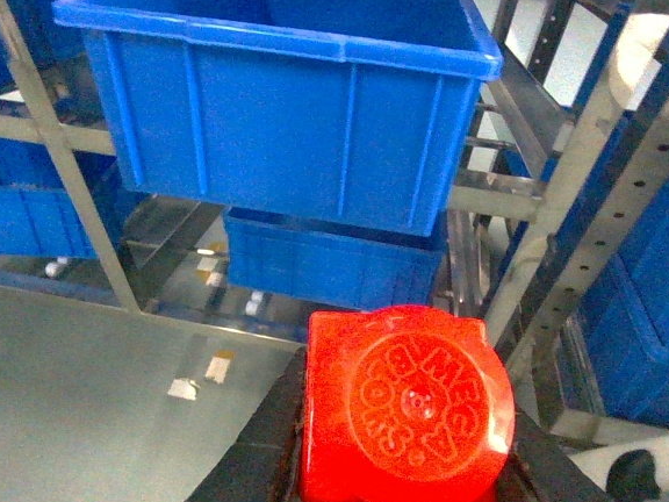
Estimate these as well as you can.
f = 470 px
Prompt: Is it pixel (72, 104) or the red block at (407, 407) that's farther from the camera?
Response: pixel (72, 104)

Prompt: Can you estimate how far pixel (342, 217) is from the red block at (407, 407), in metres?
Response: around 0.381 metres

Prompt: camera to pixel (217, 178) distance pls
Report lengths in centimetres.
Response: around 44.5 centimetres

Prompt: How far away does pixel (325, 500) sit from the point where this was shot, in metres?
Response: around 0.072 metres

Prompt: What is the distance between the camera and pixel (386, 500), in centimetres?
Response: around 6.9 centimetres

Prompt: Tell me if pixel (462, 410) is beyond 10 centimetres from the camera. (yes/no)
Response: no

